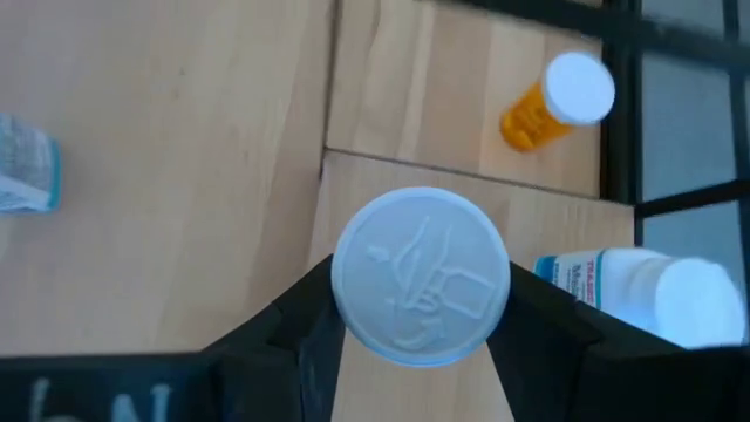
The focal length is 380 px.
**With the gripper opened to 5 cm, will the white cap at pixel (420, 271) fit between the fingers? (Y/N)**
Y

**How far apart are the white cap at pixel (420, 271) and the white bottle at pixel (673, 294) in real space, point to point?**
about 11.0 cm

**Please identify which of the orange bottle at pixel (566, 101) and the white cap at pixel (420, 271) is nearest the camera.**
the white cap

**How far from the camera would you say the white bottle at pixel (673, 294) is?**
about 13.2 cm

